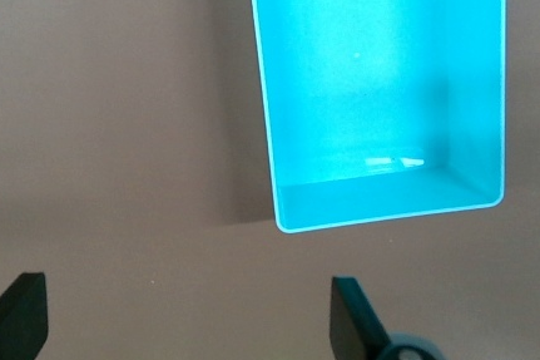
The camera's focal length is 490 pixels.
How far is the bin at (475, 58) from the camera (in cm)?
50.6
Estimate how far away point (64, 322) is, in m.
0.639
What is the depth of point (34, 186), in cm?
59.7
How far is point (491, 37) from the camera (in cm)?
47.7
